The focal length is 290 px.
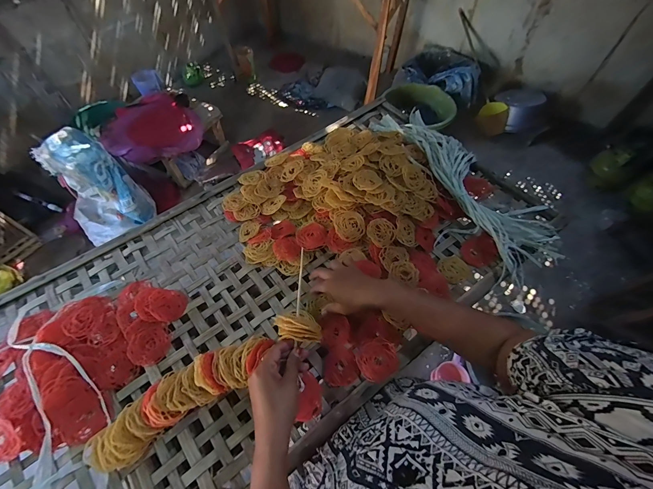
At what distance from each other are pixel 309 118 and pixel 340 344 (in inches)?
90.63

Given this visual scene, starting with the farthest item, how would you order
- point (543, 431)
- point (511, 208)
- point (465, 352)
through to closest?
point (511, 208), point (465, 352), point (543, 431)

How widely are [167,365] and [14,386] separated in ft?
0.792

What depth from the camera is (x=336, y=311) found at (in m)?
0.510

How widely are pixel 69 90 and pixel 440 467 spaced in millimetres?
2974

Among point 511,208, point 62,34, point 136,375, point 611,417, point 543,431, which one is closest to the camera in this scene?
point 611,417

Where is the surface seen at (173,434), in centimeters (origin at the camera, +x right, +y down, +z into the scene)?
(-24.6, 30.6, 46.3)

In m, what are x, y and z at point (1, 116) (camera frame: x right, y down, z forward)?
(-2.038, -0.806, 1.803)

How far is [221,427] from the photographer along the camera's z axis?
465mm

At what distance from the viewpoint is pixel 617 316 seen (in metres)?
1.392

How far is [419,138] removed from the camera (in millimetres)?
743

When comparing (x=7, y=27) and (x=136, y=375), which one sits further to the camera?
(x=7, y=27)

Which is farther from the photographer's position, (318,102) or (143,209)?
(318,102)

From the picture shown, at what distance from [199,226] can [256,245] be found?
165 mm

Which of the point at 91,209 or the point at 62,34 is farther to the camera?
the point at 62,34

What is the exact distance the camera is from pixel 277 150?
6.368 feet

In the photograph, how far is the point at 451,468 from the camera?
0.800 feet

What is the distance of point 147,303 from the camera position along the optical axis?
540 millimetres

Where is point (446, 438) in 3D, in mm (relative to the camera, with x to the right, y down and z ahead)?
(115, 186, 275)

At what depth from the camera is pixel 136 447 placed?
431 millimetres

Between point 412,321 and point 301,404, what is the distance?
0.701 ft

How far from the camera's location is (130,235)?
25.99 inches

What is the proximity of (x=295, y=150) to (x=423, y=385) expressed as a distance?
0.632 meters
